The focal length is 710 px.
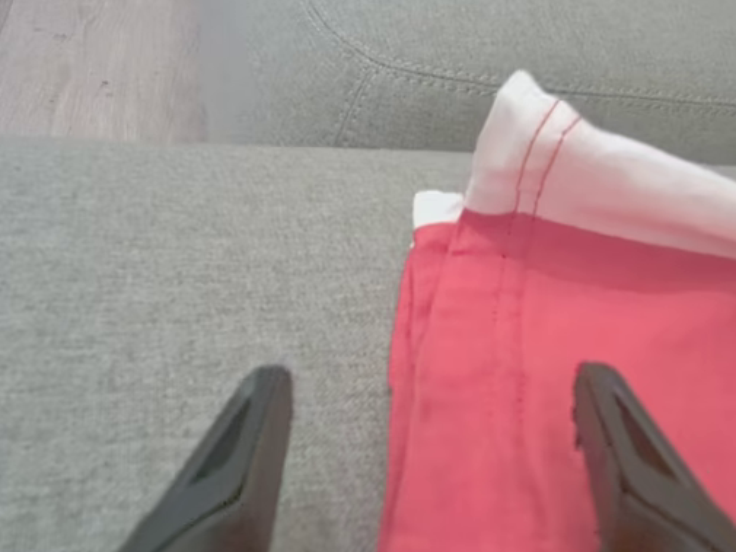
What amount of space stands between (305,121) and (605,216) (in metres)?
0.264

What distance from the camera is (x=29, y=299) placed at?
142 millimetres

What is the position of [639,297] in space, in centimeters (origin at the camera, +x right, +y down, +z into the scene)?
(5.6, 0.4, 14.5)

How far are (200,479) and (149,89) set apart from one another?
980mm

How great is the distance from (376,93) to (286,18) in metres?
0.091

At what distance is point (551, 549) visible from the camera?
3.78 inches

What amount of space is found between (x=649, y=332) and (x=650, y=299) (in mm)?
11

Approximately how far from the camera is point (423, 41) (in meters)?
0.384

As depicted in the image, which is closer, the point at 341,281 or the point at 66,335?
the point at 66,335

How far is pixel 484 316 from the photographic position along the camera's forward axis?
13.8cm

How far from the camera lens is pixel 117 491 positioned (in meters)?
0.109

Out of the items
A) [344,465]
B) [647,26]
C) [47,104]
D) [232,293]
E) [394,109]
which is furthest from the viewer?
[47,104]

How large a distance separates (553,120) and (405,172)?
0.072m

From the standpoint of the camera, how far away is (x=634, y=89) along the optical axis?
401 mm

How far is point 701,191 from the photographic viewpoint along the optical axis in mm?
149

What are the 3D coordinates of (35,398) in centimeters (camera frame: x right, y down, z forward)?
(-5.5, 2.1, 12.2)

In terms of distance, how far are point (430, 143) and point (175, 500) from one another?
31.6cm

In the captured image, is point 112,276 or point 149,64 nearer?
point 112,276

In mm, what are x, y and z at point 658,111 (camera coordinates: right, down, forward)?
(166, -94, 402)

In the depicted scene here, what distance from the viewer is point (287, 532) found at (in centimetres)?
10.7

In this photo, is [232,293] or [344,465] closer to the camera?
[344,465]

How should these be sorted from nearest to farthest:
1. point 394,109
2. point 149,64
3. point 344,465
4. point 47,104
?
point 344,465
point 394,109
point 47,104
point 149,64

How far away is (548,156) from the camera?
15.5 cm
